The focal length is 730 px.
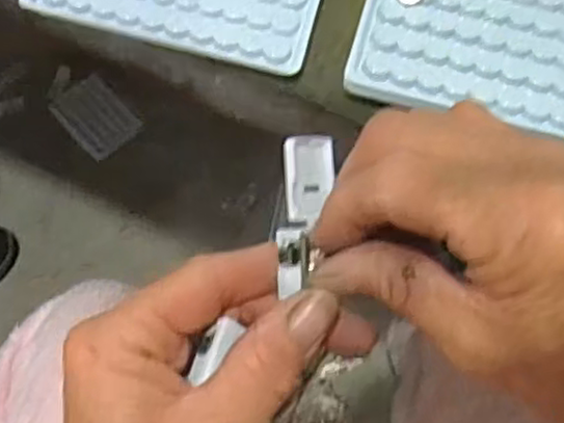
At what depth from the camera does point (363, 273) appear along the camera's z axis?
0.232m

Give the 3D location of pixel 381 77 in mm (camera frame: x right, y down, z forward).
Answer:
(43, -58, 318)

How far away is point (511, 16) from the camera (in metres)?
0.339

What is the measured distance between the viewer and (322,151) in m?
0.251

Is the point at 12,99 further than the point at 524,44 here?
Yes

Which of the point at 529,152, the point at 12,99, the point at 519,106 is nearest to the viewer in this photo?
the point at 529,152

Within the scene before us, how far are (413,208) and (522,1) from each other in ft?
0.613

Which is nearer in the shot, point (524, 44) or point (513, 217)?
point (513, 217)

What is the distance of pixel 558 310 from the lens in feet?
0.611

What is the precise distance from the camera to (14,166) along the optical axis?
1.095 meters

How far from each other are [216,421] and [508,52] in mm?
212

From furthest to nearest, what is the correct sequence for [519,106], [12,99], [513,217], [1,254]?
[12,99], [1,254], [519,106], [513,217]

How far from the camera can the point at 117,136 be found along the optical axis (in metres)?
1.097

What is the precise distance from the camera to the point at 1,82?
1.097 m

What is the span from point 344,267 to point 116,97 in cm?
93.2

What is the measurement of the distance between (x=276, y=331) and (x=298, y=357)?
10 mm

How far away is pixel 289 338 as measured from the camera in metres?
0.230

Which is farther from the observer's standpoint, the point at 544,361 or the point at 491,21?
the point at 491,21

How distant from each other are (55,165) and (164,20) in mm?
825

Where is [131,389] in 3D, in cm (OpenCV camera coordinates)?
(-4.4, 5.1, 21.3)

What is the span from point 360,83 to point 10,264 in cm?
82.6

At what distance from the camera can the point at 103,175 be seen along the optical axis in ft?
3.577

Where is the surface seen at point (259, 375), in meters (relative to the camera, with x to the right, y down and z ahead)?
(-0.007, 0.049, 0.223)
